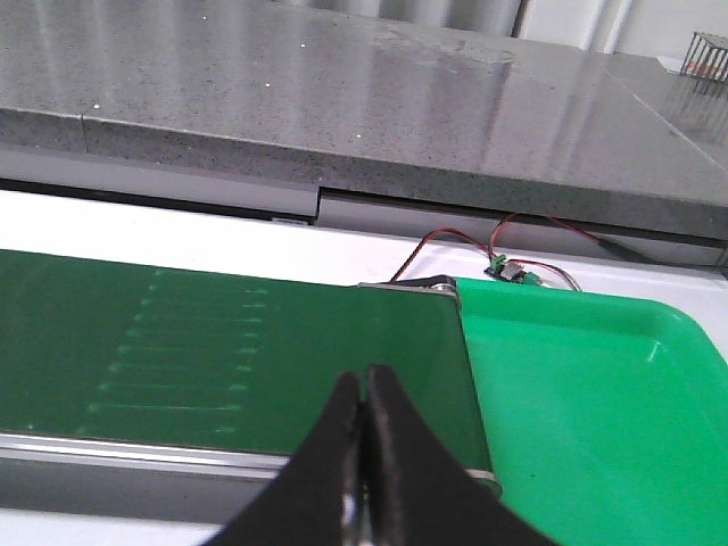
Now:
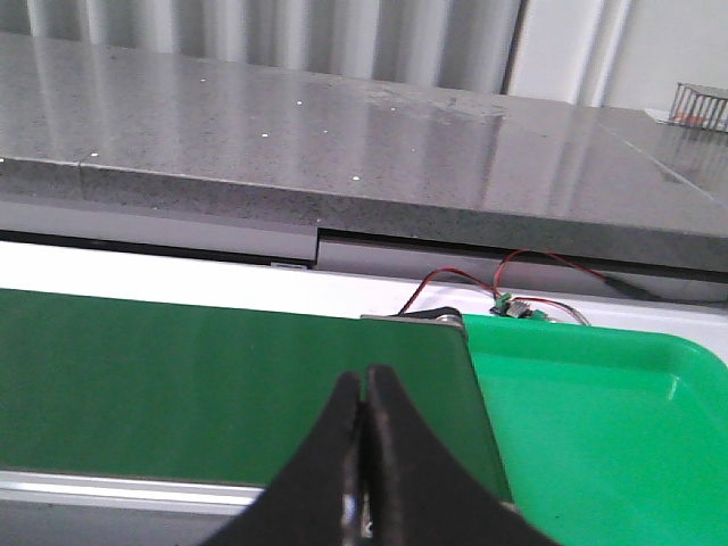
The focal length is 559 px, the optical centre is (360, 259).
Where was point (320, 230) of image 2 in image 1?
[321, 188]
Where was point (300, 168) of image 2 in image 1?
[303, 124]
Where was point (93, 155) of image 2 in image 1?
[95, 107]
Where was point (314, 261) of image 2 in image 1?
[315, 216]
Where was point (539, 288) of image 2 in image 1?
[534, 248]
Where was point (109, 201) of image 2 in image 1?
[113, 155]
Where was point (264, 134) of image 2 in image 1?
[267, 84]
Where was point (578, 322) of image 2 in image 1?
[568, 286]
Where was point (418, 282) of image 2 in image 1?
[416, 241]
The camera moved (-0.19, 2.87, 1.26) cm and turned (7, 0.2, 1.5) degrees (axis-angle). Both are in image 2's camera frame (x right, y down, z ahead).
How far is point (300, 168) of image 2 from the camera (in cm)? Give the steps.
Same point in image 1: (303, 124)
Lens distortion: small
Corrected for the turn = (303, 124) rotated by (-7, -0.2, -1.5) degrees = (300, 196)
Disparity in y = 196 - 168 = 28 px
Pixels from centre = 196 - 259 = -63 px
Depth = (focal length * move down - pixels from centre * move ahead) / disparity = (559 * 2.87 - (-63) * 1.26) / 28 = (1604.33 - (-79.38)) / 28 = 1683.71 / 28 = 60.1 cm
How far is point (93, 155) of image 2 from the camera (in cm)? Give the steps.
Same point in image 1: (95, 107)
Lens distortion: small
Corrected for the turn = (95, 107) rotated by (-7, -0.2, -1.5) degrees = (96, 185)
Disparity in y = 185 - 155 = 30 px
Pixels from centre = 185 - 259 = -74 px
Depth = (focal length * move down - pixels from centre * move ahead) / disparity = (559 * 2.87 - (-74) * 1.26) / 30 = (1604.33 - (-93.24)) / 30 = 1697.57 / 30 = 56.6 cm
